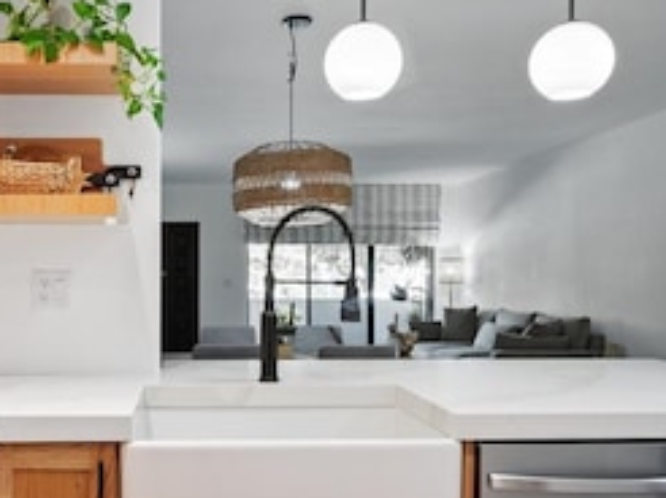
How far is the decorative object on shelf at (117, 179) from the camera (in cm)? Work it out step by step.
Opposite edges: (85, 181), (142, 175)
True size ≈ 15.3 cm
Apparent size = sqrt((142 - 85)^2 + (181 - 175)^2) = 57 px
Focal length ≈ 850 px
Distance from the camera = focal length * true size / apparent size = 850 * 15.3 / 57 = 228.2 cm
